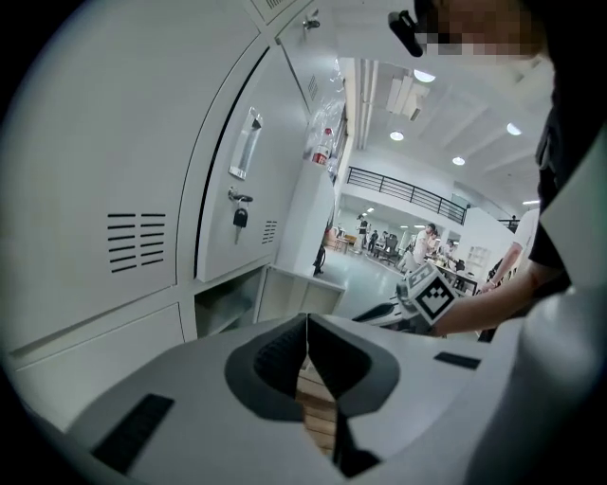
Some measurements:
The point at <271, 145> and the point at <416, 201> differ in depth, and the closer of them is the point at <271, 145>.
From the viewpoint of this photo, the handle at <244, 142> is 0.179 m away.
The depth of the key at <241, 217> is 0.193 m.
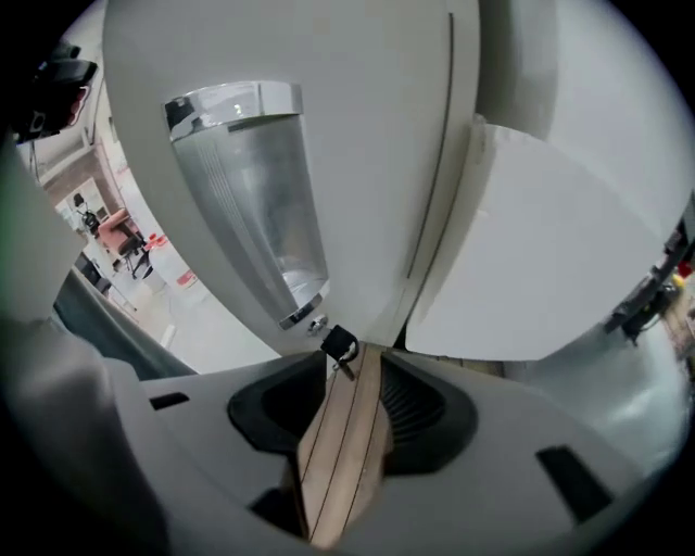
The point at <391, 280> and the point at <383, 321> differ in depth, and the closer of them is the point at <391, 280>.
From the viewpoint of this photo, the point at <438, 289> is 0.244 m away.
The depth of the point at <382, 172> is 0.206 m.
